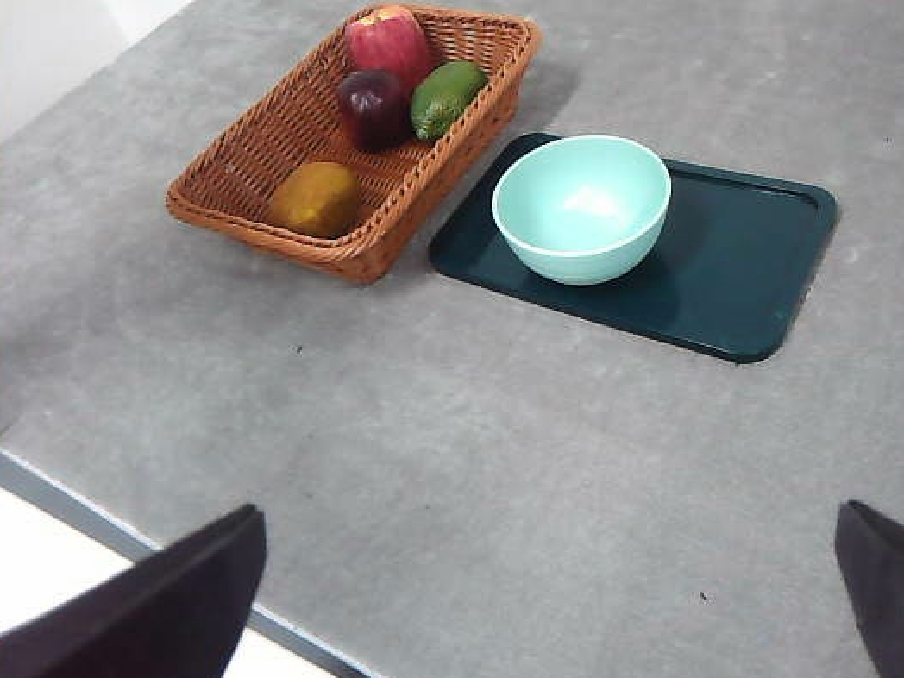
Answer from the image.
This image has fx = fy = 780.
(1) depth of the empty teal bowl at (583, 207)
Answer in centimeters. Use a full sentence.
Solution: The empty teal bowl at (583, 207) is at a depth of 56.7cm.
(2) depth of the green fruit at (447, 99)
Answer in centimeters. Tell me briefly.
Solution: The green fruit at (447, 99) is at a depth of 61.7cm.
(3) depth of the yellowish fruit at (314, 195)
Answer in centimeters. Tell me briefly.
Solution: The yellowish fruit at (314, 195) is at a depth of 56.7cm.
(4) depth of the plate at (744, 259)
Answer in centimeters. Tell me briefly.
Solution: The plate at (744, 259) is at a depth of 53.5cm.
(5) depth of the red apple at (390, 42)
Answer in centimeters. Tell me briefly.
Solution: The red apple at (390, 42) is at a depth of 65.1cm.
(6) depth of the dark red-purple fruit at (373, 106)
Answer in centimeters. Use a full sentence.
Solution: The dark red-purple fruit at (373, 106) is at a depth of 62.2cm.
